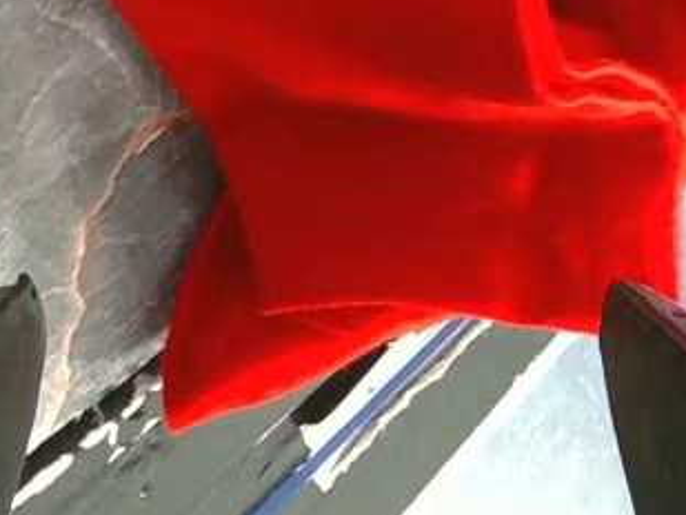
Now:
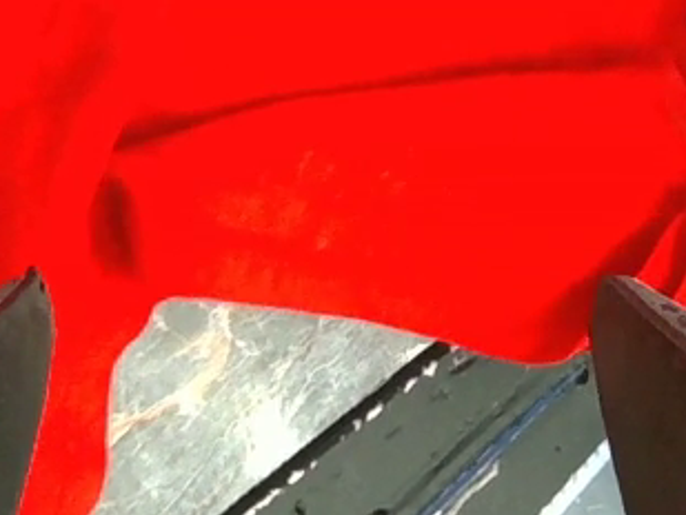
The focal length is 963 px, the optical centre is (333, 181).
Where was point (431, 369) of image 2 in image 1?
hidden
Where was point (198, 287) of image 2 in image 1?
moved
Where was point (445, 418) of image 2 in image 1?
hidden
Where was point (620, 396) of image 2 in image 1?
on the gripper
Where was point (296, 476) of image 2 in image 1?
hidden
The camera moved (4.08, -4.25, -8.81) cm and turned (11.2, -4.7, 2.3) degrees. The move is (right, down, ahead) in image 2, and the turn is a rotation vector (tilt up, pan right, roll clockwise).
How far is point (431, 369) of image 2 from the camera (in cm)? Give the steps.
Same point in image 1: hidden, so can't triangulate
Estimated depth ≈ 37.3 cm
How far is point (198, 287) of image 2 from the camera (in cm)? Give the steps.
Same point in image 1: it moved, so can't triangulate
Estimated depth ≈ 27.6 cm
